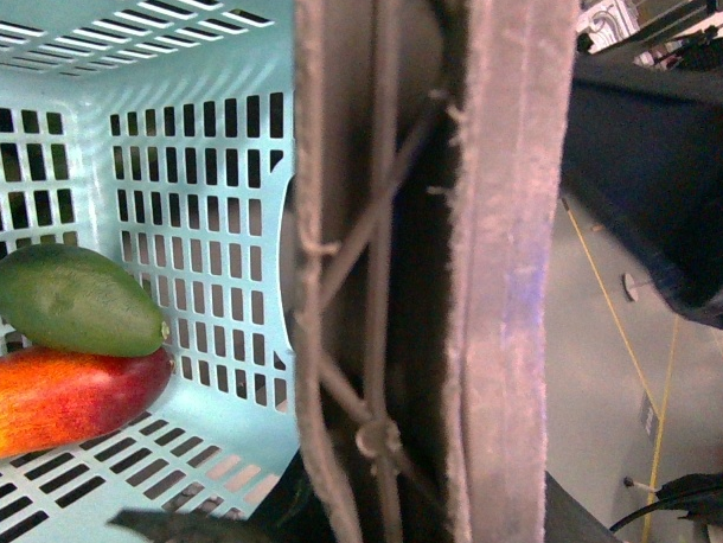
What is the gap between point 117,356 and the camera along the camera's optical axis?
26.7 centimetres

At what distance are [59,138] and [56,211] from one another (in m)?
0.046

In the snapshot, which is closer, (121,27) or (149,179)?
(121,27)

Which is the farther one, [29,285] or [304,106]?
[29,285]

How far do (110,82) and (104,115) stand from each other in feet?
0.075

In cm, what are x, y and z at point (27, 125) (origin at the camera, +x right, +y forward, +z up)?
(-20.4, 28.7, 8.9)

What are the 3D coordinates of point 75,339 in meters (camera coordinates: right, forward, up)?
(-0.154, 0.251, -0.037)

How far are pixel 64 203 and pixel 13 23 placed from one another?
0.434 feet

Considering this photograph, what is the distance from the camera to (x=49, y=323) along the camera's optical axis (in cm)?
24.5

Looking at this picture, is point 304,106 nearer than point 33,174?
Yes

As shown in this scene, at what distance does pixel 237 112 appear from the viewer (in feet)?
0.840

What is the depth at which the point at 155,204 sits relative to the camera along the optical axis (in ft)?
0.990

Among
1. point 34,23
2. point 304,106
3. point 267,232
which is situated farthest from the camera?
point 267,232

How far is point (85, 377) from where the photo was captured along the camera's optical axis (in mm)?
258

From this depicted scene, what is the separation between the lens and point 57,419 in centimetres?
24.8

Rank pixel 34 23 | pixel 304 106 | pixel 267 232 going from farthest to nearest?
1. pixel 267 232
2. pixel 34 23
3. pixel 304 106

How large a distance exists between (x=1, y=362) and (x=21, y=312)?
0.104ft

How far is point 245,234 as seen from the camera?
10.94 inches

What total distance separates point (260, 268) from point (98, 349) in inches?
3.89

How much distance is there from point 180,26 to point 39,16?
54 millimetres

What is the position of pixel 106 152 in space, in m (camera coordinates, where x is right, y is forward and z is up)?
(-0.166, 0.306, 0.077)

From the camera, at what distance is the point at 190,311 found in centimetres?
30.9

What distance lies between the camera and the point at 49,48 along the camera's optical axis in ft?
0.757
